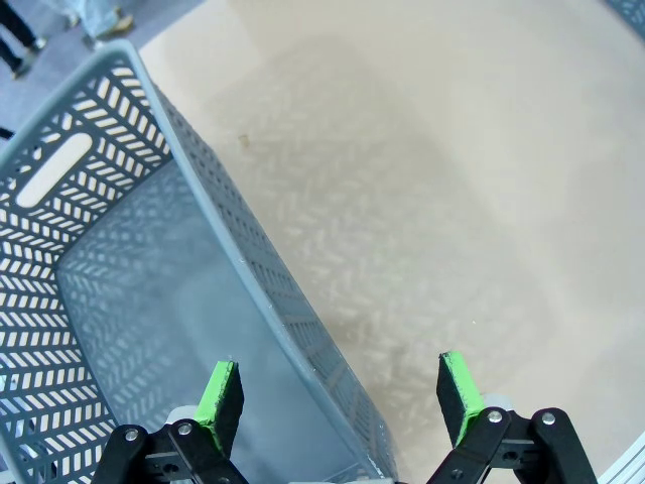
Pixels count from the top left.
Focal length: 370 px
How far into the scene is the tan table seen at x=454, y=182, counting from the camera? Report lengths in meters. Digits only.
0.250
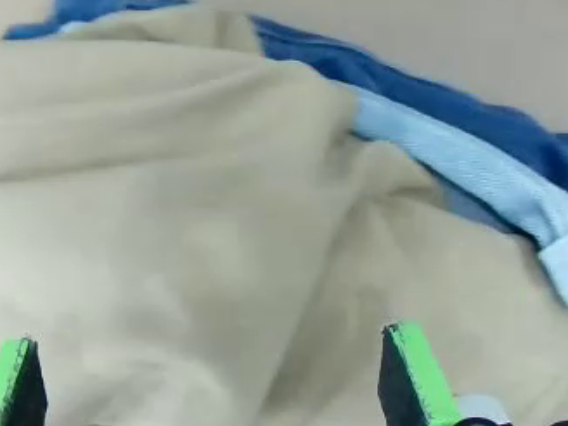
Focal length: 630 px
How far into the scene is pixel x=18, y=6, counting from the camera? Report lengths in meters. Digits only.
0.315
